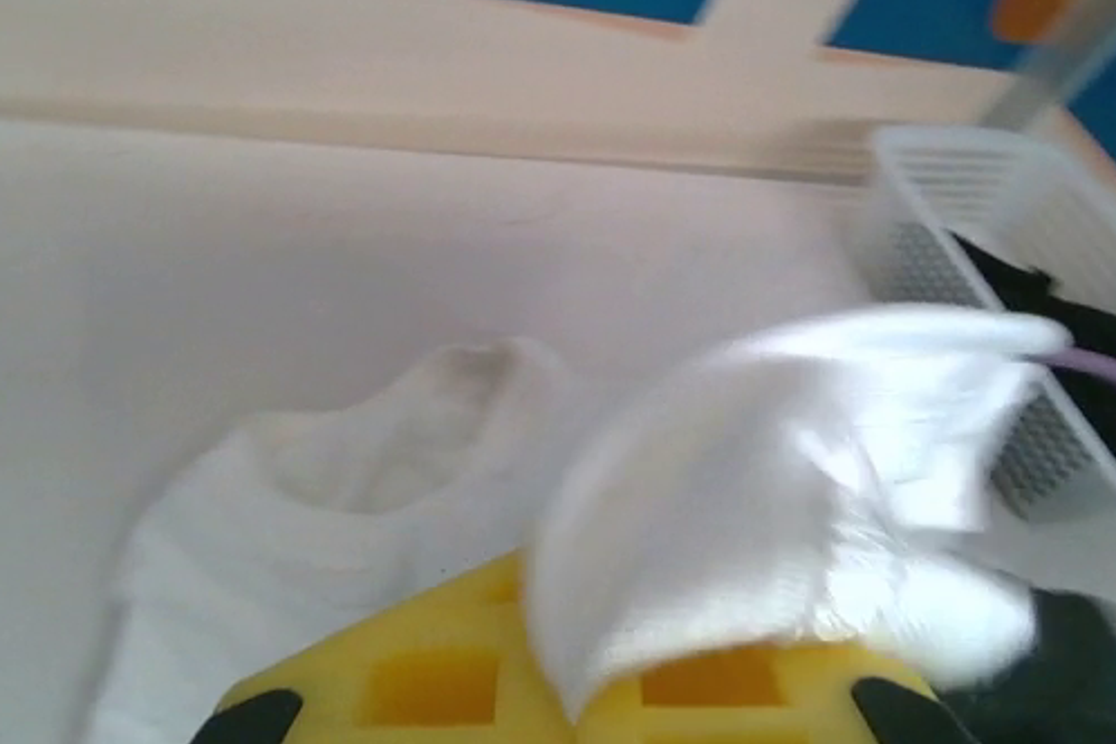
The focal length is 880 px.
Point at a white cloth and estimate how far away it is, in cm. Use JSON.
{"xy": [310, 521], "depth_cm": 44.3}
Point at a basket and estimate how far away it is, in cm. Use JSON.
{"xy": [998, 187], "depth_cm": 83.0}
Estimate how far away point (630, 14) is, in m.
0.63
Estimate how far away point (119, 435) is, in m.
0.43
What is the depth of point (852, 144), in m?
0.84
